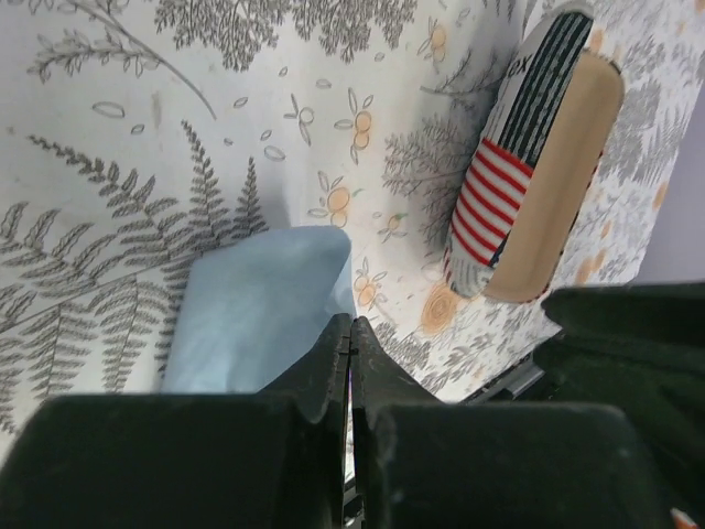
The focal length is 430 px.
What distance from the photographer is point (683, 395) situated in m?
0.11

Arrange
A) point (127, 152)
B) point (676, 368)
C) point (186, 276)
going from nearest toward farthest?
1. point (676, 368)
2. point (127, 152)
3. point (186, 276)

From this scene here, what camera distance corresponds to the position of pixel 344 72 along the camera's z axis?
0.18 meters

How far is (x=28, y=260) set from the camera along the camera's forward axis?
0.13m

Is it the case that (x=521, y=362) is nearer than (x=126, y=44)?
No

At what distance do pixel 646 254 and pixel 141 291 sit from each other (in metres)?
0.72

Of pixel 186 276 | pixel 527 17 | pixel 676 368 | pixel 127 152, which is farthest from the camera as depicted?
pixel 527 17

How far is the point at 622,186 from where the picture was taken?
0.46m

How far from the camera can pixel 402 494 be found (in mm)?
31

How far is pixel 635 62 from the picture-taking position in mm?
374

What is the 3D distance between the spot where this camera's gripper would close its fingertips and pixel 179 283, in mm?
67

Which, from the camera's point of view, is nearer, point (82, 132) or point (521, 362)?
point (82, 132)

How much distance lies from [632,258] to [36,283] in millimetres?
664

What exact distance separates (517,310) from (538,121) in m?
0.22

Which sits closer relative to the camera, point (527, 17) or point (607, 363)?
point (607, 363)

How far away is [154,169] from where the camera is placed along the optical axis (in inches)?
5.63

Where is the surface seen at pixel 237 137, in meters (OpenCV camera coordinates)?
(-0.043, -0.049, 0.158)

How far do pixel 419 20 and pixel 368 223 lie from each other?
97 mm

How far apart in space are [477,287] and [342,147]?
98mm

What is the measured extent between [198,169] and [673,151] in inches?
24.42

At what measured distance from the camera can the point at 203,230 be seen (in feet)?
0.53

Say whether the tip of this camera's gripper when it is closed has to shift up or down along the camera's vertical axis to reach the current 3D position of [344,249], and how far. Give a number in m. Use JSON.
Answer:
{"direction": "up", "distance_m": 0.026}

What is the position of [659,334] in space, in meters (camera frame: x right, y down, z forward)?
(0.099, 0.021, 0.138)

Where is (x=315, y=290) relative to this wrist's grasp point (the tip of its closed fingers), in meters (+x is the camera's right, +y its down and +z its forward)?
(-0.013, -0.011, 0.018)

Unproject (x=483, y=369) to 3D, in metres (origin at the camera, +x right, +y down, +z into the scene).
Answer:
(0.113, 0.089, 0.376)

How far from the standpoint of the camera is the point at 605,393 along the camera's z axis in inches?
5.01

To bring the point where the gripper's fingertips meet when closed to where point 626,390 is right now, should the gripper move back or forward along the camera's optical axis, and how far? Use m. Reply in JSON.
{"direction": "back", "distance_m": 0.027}
